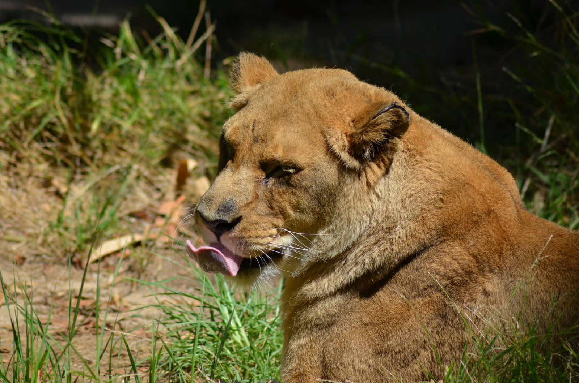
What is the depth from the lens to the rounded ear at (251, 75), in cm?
742.0
